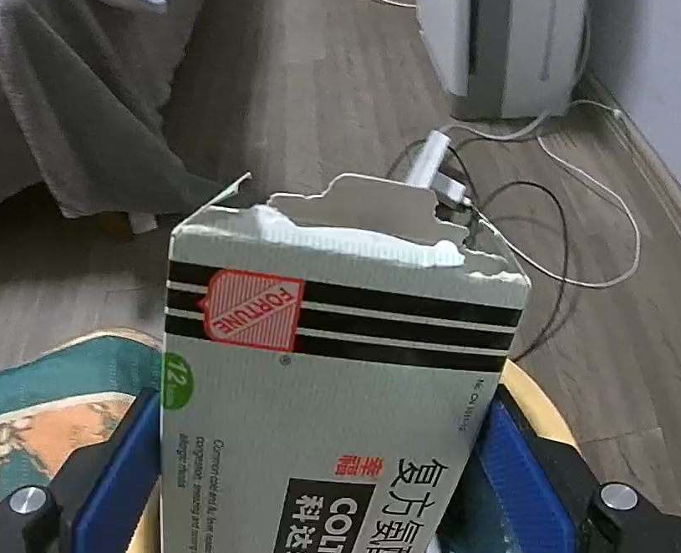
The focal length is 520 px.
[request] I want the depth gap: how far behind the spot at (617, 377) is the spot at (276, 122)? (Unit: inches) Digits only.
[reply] 14.9
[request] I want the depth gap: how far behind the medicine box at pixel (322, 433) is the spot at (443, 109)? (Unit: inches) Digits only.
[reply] 31.8
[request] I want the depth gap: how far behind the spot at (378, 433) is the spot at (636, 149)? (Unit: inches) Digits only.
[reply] 24.4
